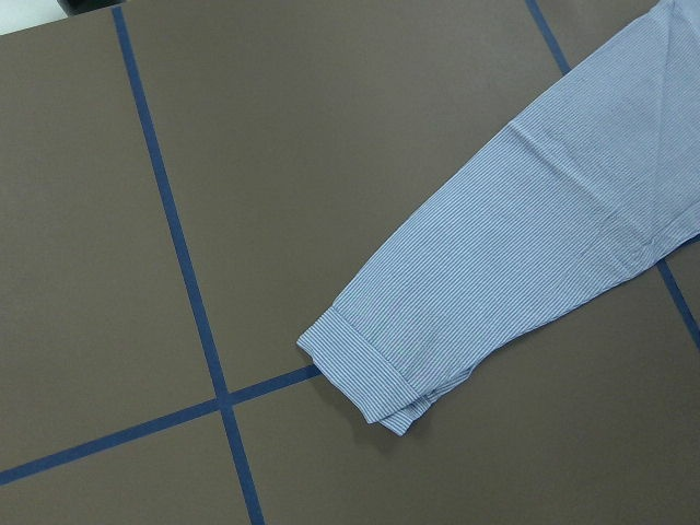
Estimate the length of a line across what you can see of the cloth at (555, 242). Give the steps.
Actual size ~ 16.5 cm
Edges: (481, 150), (596, 294)
Apparent size = sqrt((596 - 481)**2 + (294 - 150)**2) = 184 px
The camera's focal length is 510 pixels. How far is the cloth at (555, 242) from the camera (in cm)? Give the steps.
Depth = focal length * actual size / apparent size = 510 * 16.5 / 184 = 45.7 cm
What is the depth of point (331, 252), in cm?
44.8
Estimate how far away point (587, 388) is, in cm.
42.7
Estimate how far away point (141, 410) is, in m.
0.412
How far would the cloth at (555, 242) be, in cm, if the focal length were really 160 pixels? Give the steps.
Depth = focal length * actual size / apparent size = 160 * 16.5 / 184 = 14.3 cm
